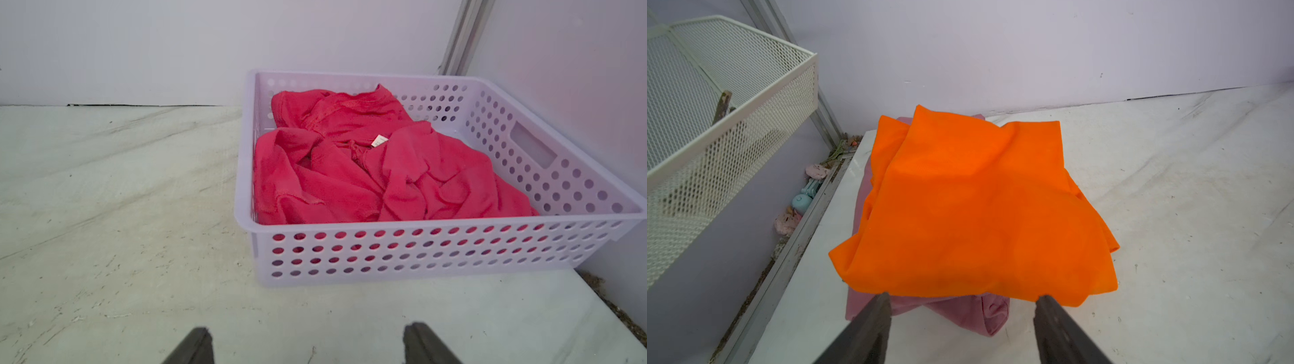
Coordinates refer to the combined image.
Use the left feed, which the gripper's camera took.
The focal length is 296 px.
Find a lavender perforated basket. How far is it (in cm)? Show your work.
Position in the image: (436, 254)
Edge pixels: (235, 178), (632, 189)
Apparent span = sqrt((632 - 235)^2 + (189 - 178)^2) = 397 px
Actual span ≈ 34.0 cm
Depth = focal length * actual span / apparent span = 296 * 34.0 / 397 = 25.4 cm
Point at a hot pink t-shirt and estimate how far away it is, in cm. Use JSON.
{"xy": [369, 161], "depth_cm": 32.8}
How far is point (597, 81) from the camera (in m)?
0.30
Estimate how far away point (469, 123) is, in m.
0.44
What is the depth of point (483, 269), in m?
0.27
